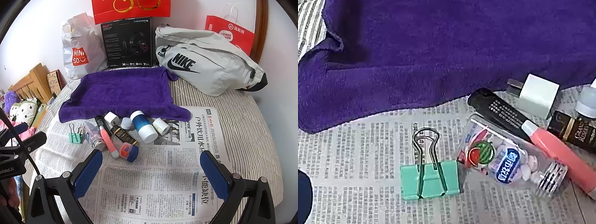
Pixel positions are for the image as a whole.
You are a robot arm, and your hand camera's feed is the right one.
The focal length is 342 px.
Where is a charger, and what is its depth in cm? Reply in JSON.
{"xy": [539, 94], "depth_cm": 27.8}
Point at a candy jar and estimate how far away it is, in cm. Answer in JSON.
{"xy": [509, 164], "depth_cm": 23.3}
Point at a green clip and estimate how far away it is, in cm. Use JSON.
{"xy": [428, 174], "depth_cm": 23.6}
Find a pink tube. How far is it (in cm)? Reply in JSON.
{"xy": [562, 154], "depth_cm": 24.7}
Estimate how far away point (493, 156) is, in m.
0.237
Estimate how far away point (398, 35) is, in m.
0.343
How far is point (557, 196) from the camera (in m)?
0.244
